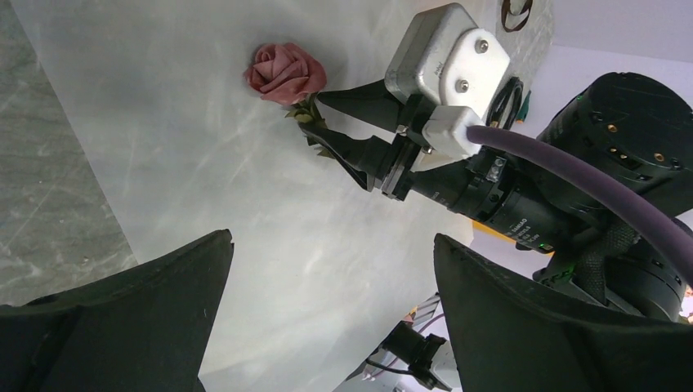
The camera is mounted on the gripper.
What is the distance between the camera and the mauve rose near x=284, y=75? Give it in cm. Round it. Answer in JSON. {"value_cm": 23}
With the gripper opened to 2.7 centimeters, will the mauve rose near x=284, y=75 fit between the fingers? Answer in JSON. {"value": false}
